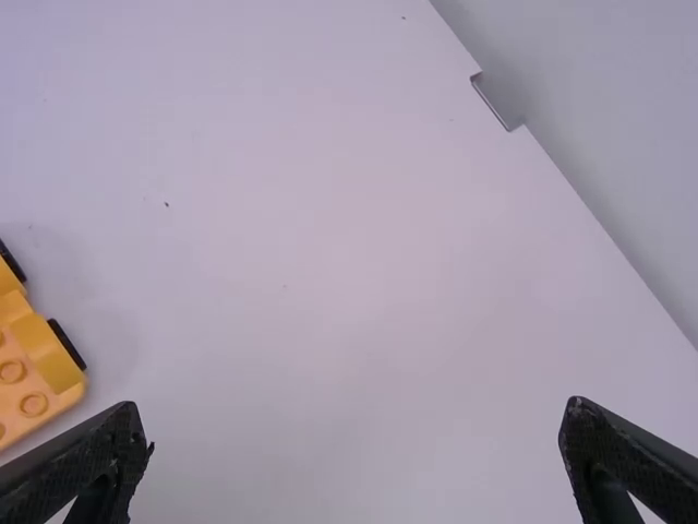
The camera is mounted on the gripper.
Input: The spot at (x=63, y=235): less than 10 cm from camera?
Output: no
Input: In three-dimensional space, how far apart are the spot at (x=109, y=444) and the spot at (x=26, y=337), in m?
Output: roughly 0.117 m
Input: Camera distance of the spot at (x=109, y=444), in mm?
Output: roughly 82 mm
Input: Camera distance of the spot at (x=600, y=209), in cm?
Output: roughly 43.4 cm
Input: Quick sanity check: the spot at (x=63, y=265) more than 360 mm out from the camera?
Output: no
